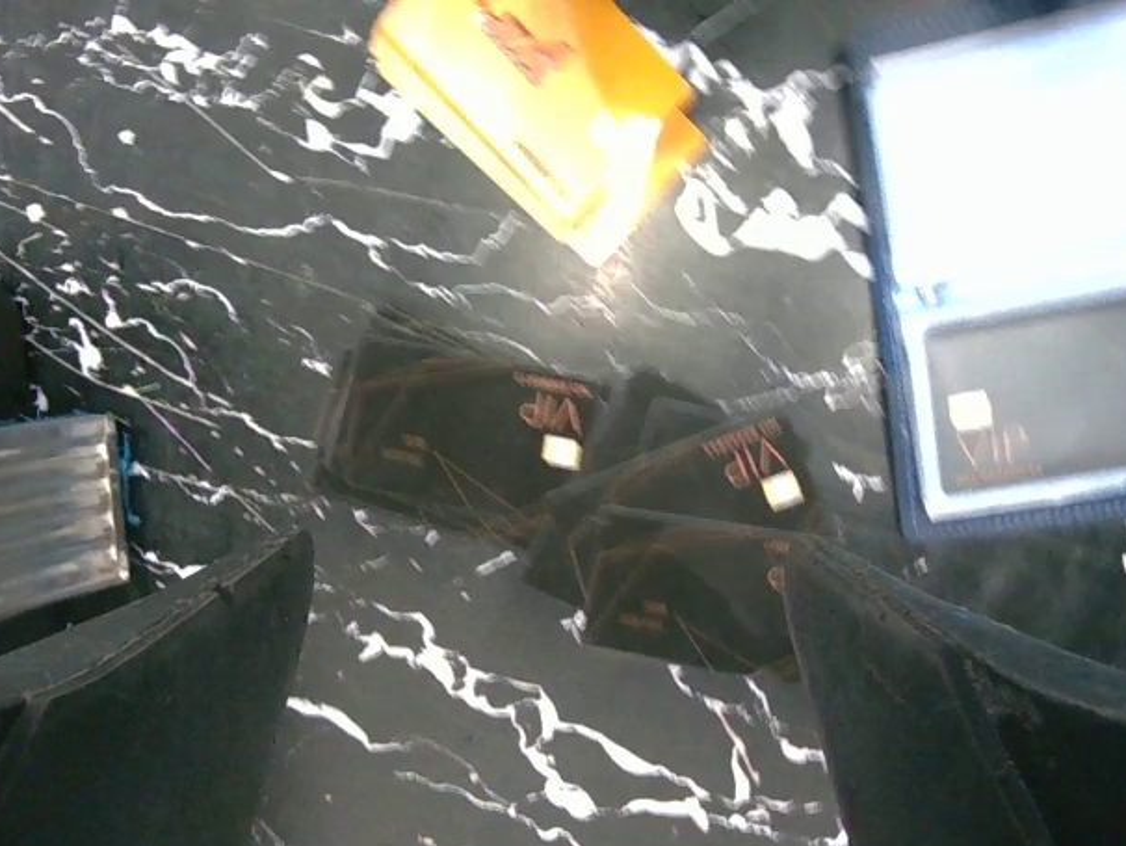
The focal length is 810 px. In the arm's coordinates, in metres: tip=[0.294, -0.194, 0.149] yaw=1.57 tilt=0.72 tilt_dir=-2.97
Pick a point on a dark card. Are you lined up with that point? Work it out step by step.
Dark card: pixel (688, 575)
Going straight down, the gripper lands at: (604, 444)
Offset right in the image ≈ 0.029 m
Offset up in the image ≈ -0.045 m
Image right, in the arm's axes = (cos(yaw), sin(yaw)) = (cos(1.57), sin(1.57)) = (0.001, 1.000)
Image up, in the arm's axes = (-sin(yaw), cos(yaw)) = (-1.000, 0.001)
Move = offset right × image right + offset up × image up = 0.029 × (0.001, 1.000) + (-0.045) × (-1.000, 0.001) = (0.045, 0.029) m
New position = tip + move = (0.294, -0.194) + (0.045, 0.029) = (0.339, -0.165) m
Distance to move = √(0.045² + 0.029²) = 0.054 m
Lined up (within 0.02 m)? 0.054 ≥ 0.02, so no
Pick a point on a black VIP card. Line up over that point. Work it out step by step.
Black VIP card: pixel (1093, 389)
Going straight down, the gripper lands at: (604, 444)
Offset right in the image ≈ 0.148 m
Offset up in the image ≈ 0.021 m
Image right, in the arm's axes = (cos(yaw), sin(yaw)) = (cos(1.57), sin(1.57)) = (0.001, 1.000)
Image up, in the arm's axes = (-sin(yaw), cos(yaw)) = (-1.000, 0.001)
Move = offset right × image right + offset up × image up = 0.148 × (0.001, 1.000) + 0.021 × (-1.000, 0.001) = (-0.021, 0.148) m
New position = tip + move = (0.294, -0.194) + (-0.021, 0.148) = (0.273, -0.046) m
Distance to move = √((-0.021)² + 0.148²) = 0.149 m
Lined up to begin with (within 0.02 m)? 0.149 ≥ 0.02, so no
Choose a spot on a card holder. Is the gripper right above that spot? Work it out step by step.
Card holder: pixel (1054, 125)
Going straight down, the gripper lands at: (604, 444)
Offset right in the image ≈ 0.128 m
Offset up in the image ≈ 0.096 m
Image right, in the arm's axes = (cos(yaw), sin(yaw)) = (cos(1.57), sin(1.57)) = (0.001, 1.000)
Image up, in the arm's axes = (-sin(yaw), cos(yaw)) = (-1.000, 0.001)
Move = offset right × image right + offset up × image up = 0.128 × (0.001, 1.000) + 0.096 × (-1.000, 0.001) = (-0.096, 0.128) m
New position = tip + move = (0.294, -0.194) + (-0.096, 0.128) = (0.198, -0.066) m
Distance to move = √((-0.096)² + 0.128²) = 0.160 m
Lined up (within 0.02 m)? 0.160 ≥ 0.02, so no
